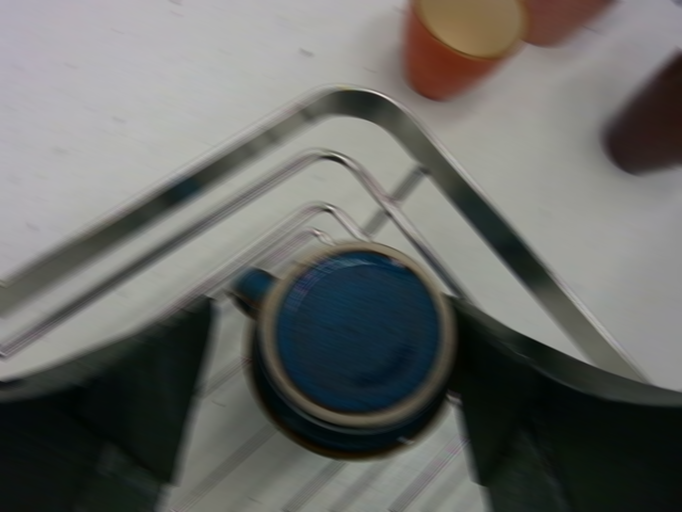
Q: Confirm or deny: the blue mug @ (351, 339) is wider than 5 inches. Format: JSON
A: {"value": false}
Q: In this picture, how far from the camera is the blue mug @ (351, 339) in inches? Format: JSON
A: {"value_in": 4.1}
